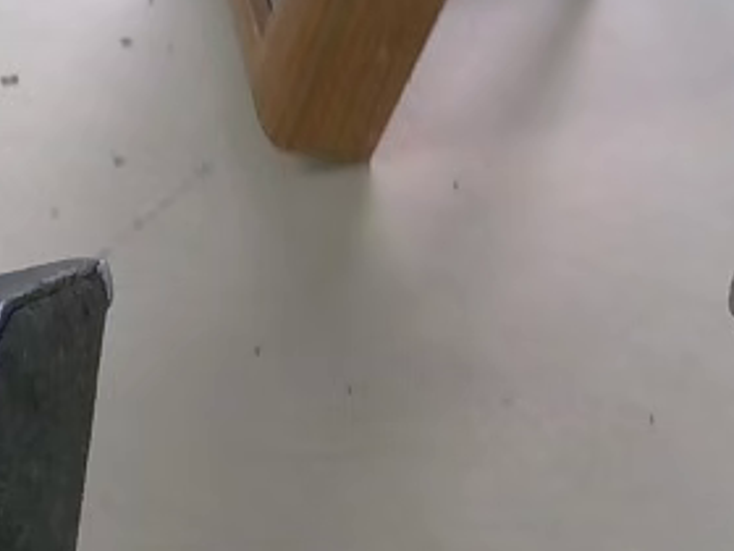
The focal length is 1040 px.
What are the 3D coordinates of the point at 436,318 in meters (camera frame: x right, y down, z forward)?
(0.012, 0.007, 0.173)

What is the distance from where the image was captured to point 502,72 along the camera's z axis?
21.8cm

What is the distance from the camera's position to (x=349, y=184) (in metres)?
0.198

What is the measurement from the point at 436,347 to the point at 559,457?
1.14 inches

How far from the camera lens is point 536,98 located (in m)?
0.212

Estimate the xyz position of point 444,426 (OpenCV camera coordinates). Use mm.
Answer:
(11, 22, 155)

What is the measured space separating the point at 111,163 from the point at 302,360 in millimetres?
64

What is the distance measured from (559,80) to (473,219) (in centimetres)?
4.5

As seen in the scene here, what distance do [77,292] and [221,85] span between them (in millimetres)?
129

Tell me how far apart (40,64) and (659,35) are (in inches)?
5.30

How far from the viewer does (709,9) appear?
9.14 inches

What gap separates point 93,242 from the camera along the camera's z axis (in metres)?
0.187

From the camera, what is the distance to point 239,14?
21.2cm

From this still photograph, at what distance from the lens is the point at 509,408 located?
0.514 ft

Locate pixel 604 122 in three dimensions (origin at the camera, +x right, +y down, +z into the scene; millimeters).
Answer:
(47, -31, 206)

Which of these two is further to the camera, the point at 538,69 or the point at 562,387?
the point at 538,69

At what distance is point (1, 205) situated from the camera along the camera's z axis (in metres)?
0.193

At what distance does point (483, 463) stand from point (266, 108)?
0.259 feet

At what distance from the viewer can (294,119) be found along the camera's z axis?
7.30 inches
